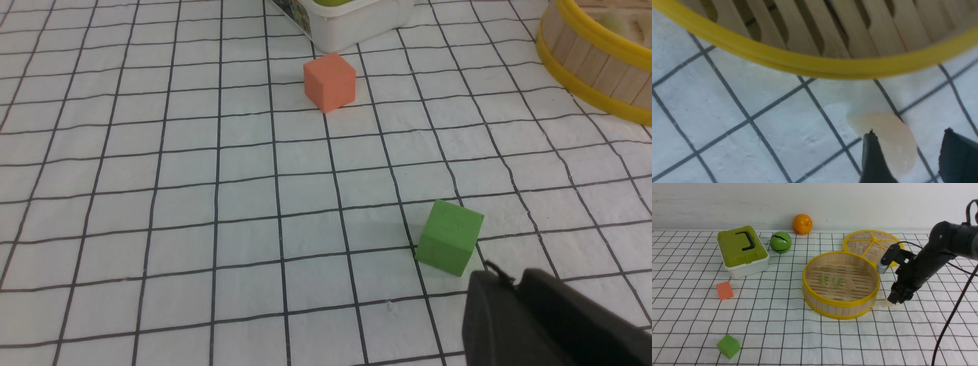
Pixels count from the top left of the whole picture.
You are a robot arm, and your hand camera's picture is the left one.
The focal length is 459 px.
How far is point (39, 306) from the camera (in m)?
0.31
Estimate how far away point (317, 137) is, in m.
0.41
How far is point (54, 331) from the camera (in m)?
0.30
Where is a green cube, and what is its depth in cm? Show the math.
Location: (449, 244)
Endpoints: (437, 268), (461, 206)
Size in pixels = √((461 - 437)² + (268 - 206)²) = 66 px
Real size ≈ 4.7 cm
Depth = focal length · real size / size in pixels = 459 · 4.7 / 66 = 32.7 cm
